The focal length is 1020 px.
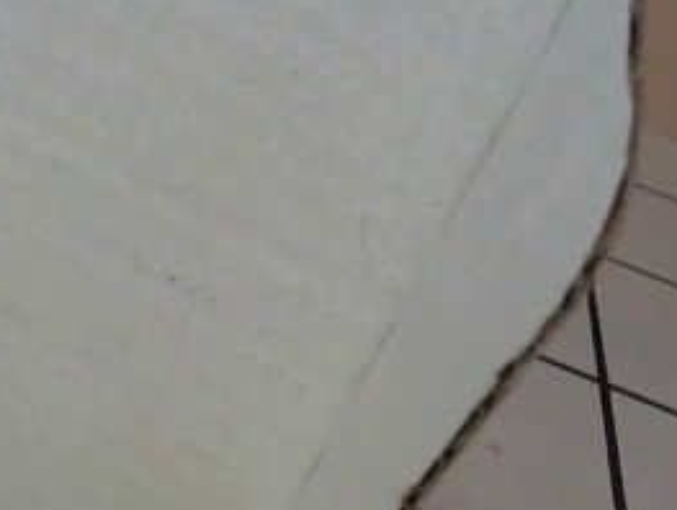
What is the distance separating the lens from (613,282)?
0.409m

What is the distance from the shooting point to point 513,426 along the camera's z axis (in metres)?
0.296

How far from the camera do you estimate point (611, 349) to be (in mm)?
359

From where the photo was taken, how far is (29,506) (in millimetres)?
110

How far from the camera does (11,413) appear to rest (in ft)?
0.351

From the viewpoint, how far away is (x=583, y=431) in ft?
1.008
